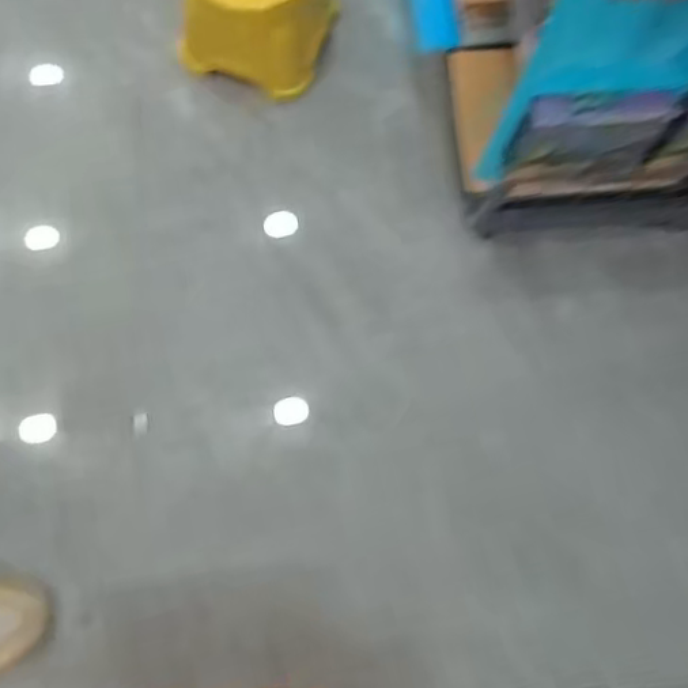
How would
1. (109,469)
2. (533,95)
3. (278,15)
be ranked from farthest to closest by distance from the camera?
(109,469), (278,15), (533,95)

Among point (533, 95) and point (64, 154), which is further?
point (64, 154)

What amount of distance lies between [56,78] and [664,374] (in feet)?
2.96

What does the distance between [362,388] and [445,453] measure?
0.13 meters

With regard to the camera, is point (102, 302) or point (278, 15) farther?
point (102, 302)

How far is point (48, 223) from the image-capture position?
113.5 cm

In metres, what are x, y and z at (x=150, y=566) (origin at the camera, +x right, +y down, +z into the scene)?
(-0.233, 0.263, 1.053)

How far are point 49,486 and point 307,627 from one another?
1.187 feet

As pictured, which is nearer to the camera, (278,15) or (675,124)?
(675,124)

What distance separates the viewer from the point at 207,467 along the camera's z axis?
109.0 centimetres

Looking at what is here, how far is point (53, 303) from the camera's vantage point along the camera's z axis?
3.701 ft

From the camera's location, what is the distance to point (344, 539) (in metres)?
1.06

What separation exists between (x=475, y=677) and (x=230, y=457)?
39.3 centimetres

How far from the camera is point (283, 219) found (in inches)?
43.35

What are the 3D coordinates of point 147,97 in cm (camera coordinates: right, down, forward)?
(-27.1, -34.1, 113.4)

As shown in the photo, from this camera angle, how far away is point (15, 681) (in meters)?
1.01

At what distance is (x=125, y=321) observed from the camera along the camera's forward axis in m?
1.13

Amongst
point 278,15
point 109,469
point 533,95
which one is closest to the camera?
point 533,95

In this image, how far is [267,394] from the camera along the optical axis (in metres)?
1.11

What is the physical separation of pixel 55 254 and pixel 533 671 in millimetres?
802

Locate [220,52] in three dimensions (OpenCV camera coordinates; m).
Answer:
(-0.159, -0.378, 1.059)

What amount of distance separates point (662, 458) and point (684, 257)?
0.874 feet

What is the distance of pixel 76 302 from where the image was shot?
44.51 inches
